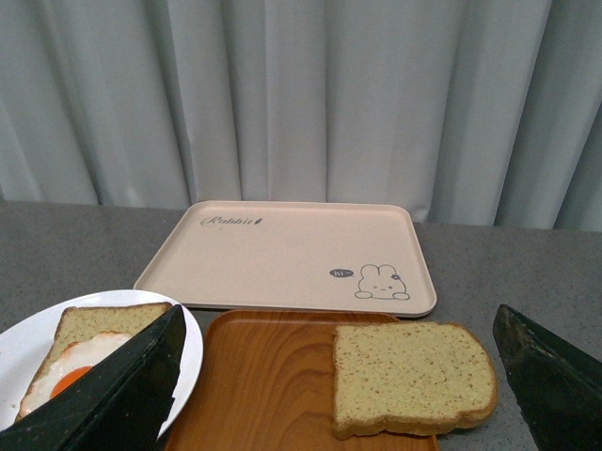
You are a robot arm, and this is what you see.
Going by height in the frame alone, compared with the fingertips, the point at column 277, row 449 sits lower.
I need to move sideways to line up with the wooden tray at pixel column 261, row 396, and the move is 4.5 centimeters left.
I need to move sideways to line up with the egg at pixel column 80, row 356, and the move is 20.8 centimeters left.
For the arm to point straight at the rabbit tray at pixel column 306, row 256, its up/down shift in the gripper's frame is 23.5 centimeters down.
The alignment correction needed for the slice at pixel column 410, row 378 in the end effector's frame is 8.9 centimeters right and 21.1 centimeters down.
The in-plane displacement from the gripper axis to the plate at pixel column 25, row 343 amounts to 28.2 centimeters left and 21.2 centimeters down.
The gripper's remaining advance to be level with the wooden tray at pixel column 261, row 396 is 14.8 centimeters.
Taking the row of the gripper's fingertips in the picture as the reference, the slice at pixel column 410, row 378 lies below it.
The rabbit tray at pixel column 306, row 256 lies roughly 44.3 centimeters from the fingertips.
